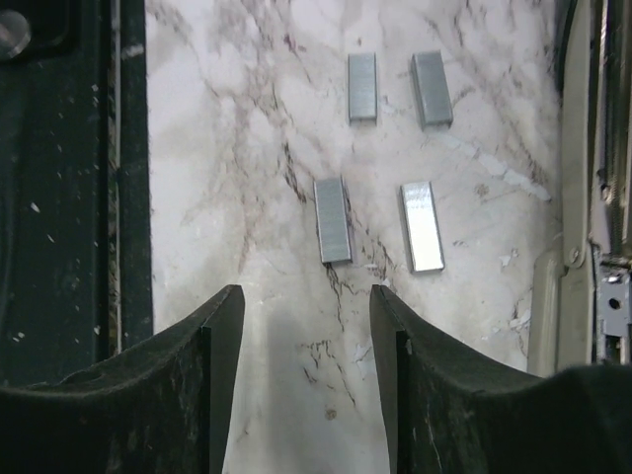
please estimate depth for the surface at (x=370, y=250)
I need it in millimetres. 179 millimetres
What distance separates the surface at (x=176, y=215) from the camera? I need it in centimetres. 19.4 centimetres
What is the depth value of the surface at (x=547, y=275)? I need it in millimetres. 160 millimetres
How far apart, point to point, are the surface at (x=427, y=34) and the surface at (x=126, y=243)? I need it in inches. 6.8 inches
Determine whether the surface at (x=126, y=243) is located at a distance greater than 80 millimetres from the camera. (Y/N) Y
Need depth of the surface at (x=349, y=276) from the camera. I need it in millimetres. 177 millimetres
